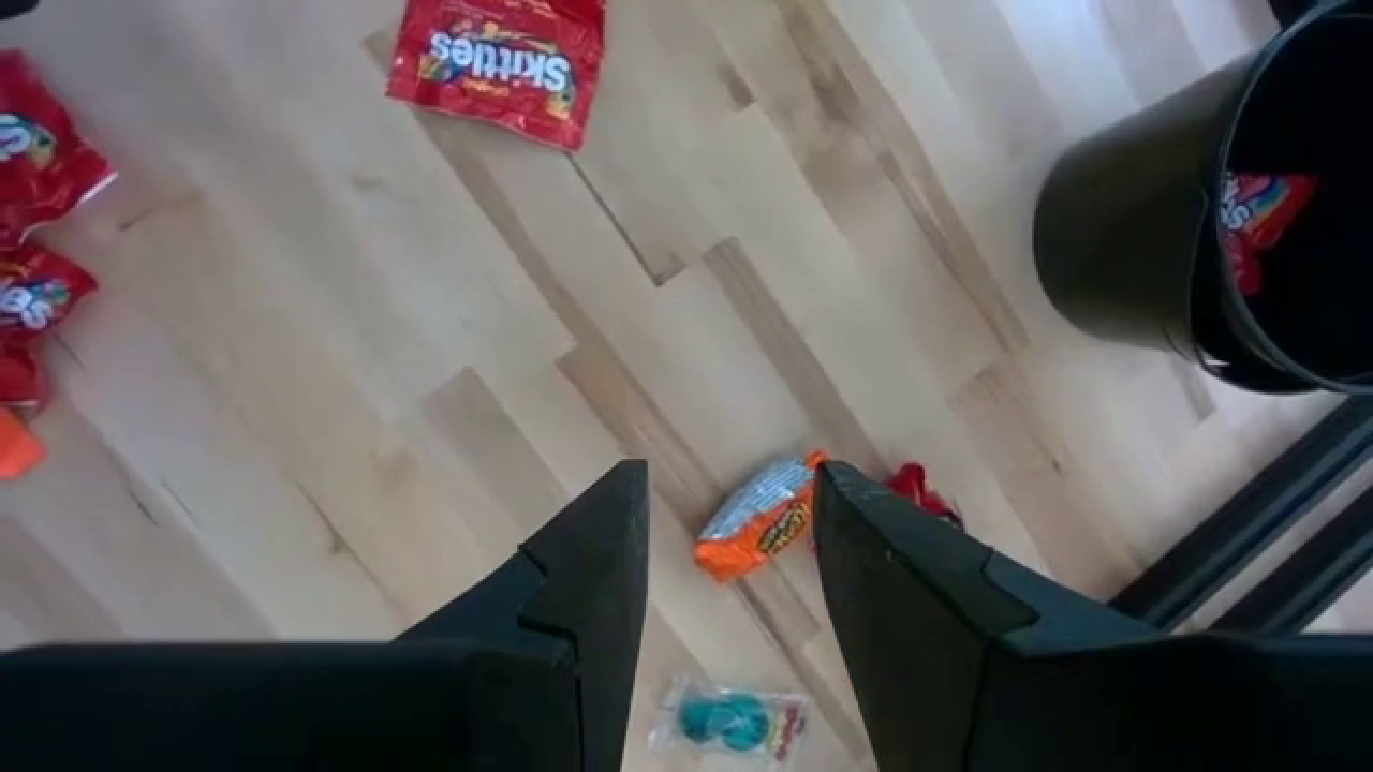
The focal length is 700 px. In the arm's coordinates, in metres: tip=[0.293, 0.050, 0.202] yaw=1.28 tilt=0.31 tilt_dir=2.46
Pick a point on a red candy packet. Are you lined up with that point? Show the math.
Red candy packet: pixel (498, 56)
Spot straight below the gripper: (651, 388)
Gap right in the image ≈ -0.065 m
Gap up in the image ≈ 0.141 m
Image right, in the arm's axes = (cos(yaw), sin(yaw)) = (cos(1.28), sin(1.28)) = (0.287, 0.958)
Image up, in the arm's axes = (-sin(yaw), cos(yaw)) = (-0.958, 0.287)
Move = gap right × image right + gap up × image up = -0.065 × (0.287, 0.958) + 0.141 × (-0.958, 0.287) = (-0.154, -0.022) m
Target = tip + move = (0.293, 0.050) + (-0.154, -0.022) = (0.139, 0.028) m
Distance to move = √((-0.154)² + (-0.022)²) = 0.156 m
Lined up (within 0.02 m)? 0.156 ≥ 0.02, so no
